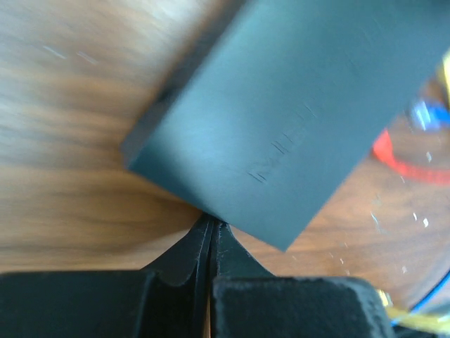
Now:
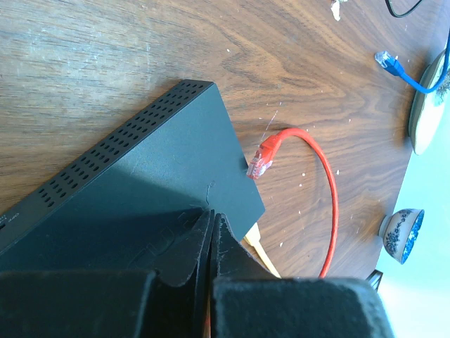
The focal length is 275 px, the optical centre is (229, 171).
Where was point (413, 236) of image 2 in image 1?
out of view
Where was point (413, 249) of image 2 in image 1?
out of view
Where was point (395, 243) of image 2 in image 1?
out of view
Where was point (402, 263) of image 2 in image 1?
out of view
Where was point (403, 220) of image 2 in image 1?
out of view
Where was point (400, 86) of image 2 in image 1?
out of view
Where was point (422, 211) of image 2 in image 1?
out of view
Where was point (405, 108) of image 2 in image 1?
out of view
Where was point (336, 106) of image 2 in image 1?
out of view
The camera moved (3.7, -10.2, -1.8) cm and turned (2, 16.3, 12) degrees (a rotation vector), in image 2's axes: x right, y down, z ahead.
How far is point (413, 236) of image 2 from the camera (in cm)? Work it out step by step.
Match in image 1: out of view, so can't triangulate
Depth ~ 58.1 cm
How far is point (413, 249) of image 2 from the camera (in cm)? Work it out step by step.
Match in image 1: out of view, so can't triangulate
Depth ~ 63.6 cm
